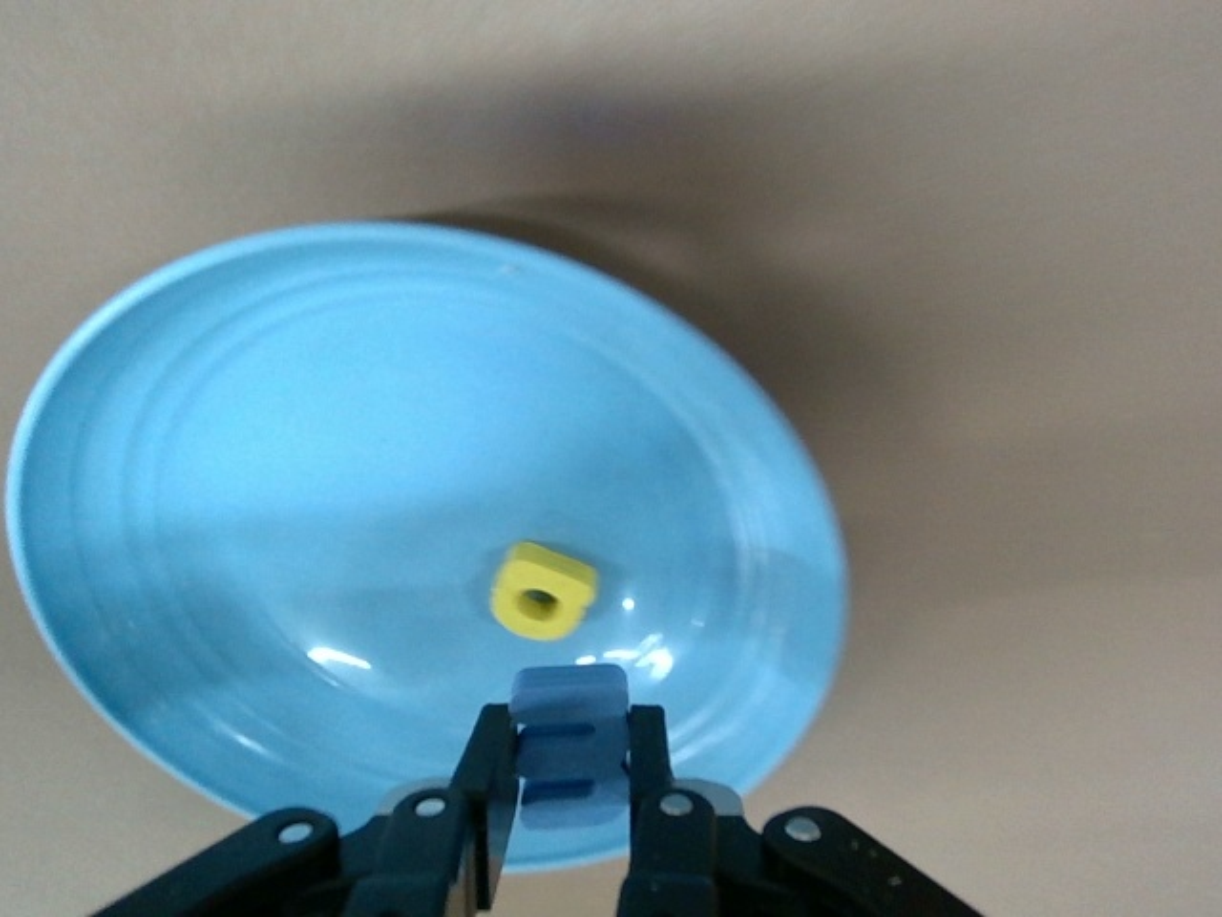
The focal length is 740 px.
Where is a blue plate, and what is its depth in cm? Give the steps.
Position in the image: (287, 457)
Edge pixels: (17, 557), (817, 480)
Size in pixels = √((817 − 17)² + (557 − 480)²) = 804 px
Actual size ≈ 18.3 cm
Distance from the camera = focal length × actual size ÷ size in pixels = 740 × 18.3 ÷ 804 = 16.8 cm
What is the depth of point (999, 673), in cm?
22.1
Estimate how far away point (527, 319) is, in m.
0.158
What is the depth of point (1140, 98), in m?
0.145
